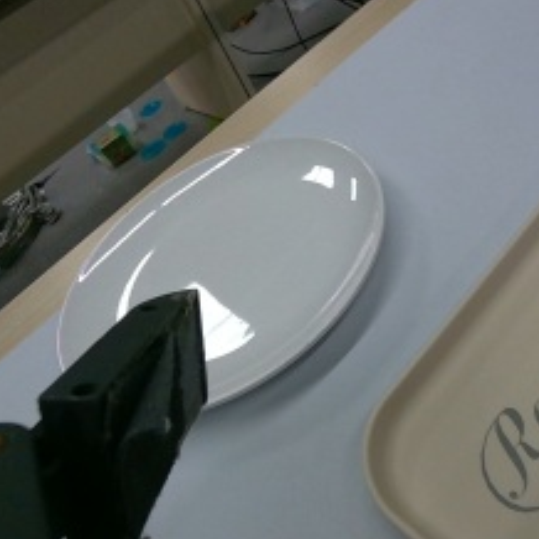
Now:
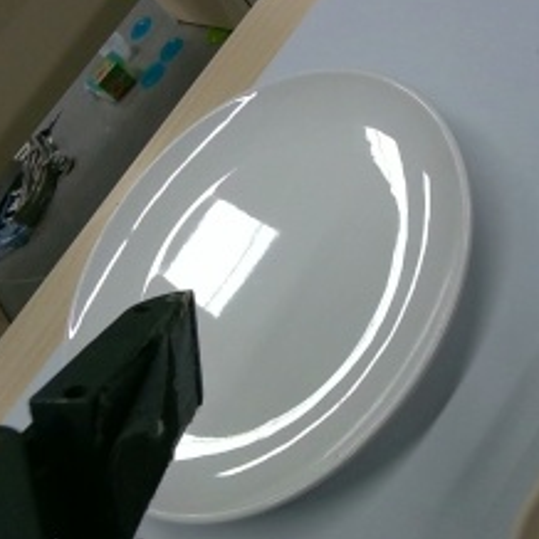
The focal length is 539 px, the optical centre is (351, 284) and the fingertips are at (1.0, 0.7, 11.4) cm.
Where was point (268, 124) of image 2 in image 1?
[252, 169]
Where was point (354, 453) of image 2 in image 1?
[271, 374]
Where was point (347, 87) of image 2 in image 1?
[314, 149]
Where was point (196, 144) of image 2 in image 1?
[193, 178]
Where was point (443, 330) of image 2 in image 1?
[351, 293]
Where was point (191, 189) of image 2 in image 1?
[180, 212]
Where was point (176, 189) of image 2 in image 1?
[166, 212]
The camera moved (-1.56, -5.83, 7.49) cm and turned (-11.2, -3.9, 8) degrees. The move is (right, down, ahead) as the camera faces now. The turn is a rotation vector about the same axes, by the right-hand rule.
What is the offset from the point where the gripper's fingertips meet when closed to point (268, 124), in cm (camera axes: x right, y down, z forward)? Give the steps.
In image 1: (252, 169)
Lens distortion: small
Corrected for the turn = (252, 169) rotated by (11.2, 3.9, -8) degrees = (261, 68)
Parallax in y = 68 − 124 = -56 px
Pixels from centre = 68 − 284 = -216 px
Depth = (focal length × move down − pixels from centre × move ahead) / parallax = (539 × (-5.83) − (-216) × 7.49) / (-56) = (-3142.37 − (-1617.84)) / (-56) = -1524.53 / (-56) = 27.2 cm
Right of the camera = (x − centre x) × depth / focal length = (268 − 351) × 27.2 / 539 = -4.2 cm
Down from the camera = (y − centre y) × depth / focal length = (124 − 284) × 27.2 / 539 = -8.1 cm
From the fingertips = (right, down, depth) − fingertips = (-4.2, -8.1, 27.2) − (1.0, 0.7, 11.4) = (-5.2, -8.8, 15.8) cm
If I closed now, would that point be between the fingertips? no
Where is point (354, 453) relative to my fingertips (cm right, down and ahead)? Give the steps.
In image 1: (271, 374)
Lens distortion: small
Corrected for the turn = (271, 374) rotated by (11.2, 3.9, -8) degrees = (315, 275)
Parallax in y = 275 − 453 = -178 px
Pixels from centre = 275 − 284 = -9 px
Depth = (focal length × move down − pixels from centre × move ahead) / parallax = (539 × (-5.83) − (-9) × 7.49) / (-178) = (-3142.37 − (-67.41)) / (-178) = -3074.96 / (-178) = 17.3 cm
Right of the camera = (x − centre x) × depth / focal length = (354 − 351) × 17.3 / 539 = 0.1 cm
Down from the camera = (y − centre y) × depth / focal length = (453 − 284) × 17.3 / 539 = 5.4 cm
From the fingertips = (right, down, depth) − fingertips = (0.1, 5.4, 17.3) − (1.0, 0.7, 11.4) = (-0.9, 4.7, 5.9) cm
If I closed now, would that point be between the fingertips? no
